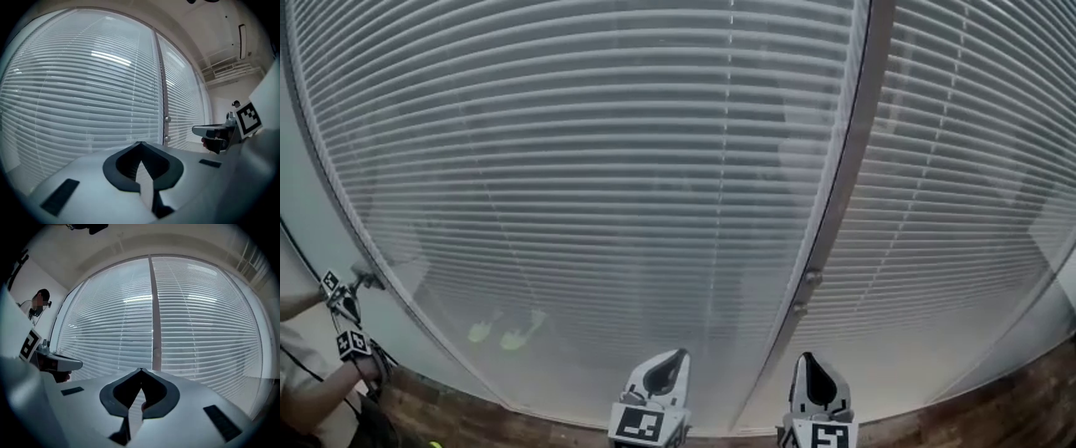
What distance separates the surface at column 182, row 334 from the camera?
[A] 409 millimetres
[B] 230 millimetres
B
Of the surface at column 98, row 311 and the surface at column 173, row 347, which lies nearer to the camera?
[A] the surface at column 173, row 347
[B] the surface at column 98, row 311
A
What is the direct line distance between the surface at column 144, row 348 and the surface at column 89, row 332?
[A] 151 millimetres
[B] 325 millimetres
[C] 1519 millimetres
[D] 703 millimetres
B
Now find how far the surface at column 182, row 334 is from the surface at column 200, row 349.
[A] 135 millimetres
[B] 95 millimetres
B
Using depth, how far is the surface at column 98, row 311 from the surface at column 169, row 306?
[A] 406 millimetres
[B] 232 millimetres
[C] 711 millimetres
A
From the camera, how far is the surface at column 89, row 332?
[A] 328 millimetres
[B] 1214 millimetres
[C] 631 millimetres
A
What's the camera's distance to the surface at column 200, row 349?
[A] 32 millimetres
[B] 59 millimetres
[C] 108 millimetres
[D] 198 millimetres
D
